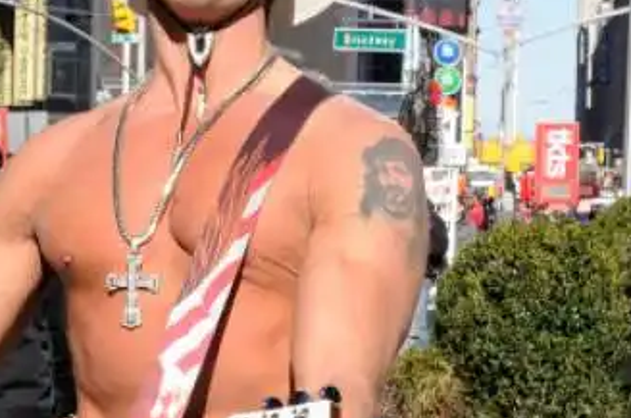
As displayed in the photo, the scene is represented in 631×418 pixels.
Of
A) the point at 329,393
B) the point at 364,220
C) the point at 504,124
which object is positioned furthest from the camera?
the point at 504,124

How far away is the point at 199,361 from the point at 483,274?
529 cm

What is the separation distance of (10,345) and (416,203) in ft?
2.26

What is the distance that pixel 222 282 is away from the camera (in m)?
3.66

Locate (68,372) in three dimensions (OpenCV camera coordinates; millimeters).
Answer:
(-603, 399, 6905)

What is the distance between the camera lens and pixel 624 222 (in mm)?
15003

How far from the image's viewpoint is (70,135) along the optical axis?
4265mm

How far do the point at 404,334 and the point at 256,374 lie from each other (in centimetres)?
22

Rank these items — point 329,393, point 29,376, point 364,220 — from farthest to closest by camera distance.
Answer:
point 29,376
point 364,220
point 329,393

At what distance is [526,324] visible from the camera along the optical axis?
8651 mm

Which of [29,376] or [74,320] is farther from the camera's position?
[29,376]

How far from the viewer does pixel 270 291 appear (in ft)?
12.8

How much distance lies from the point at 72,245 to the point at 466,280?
498 cm

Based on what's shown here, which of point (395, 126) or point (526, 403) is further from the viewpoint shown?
point (526, 403)

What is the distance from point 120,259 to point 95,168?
0.60ft

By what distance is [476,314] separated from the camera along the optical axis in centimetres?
872

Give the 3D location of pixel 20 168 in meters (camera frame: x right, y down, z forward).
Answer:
(-0.44, -0.06, 4.22)

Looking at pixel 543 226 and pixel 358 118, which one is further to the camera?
pixel 543 226

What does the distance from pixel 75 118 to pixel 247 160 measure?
1.36 ft

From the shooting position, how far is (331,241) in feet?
12.5

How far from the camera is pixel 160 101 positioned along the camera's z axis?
4210 millimetres

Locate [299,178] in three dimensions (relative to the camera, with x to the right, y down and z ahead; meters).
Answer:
(-0.02, -0.04, 3.93)

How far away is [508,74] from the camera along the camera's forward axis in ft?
220
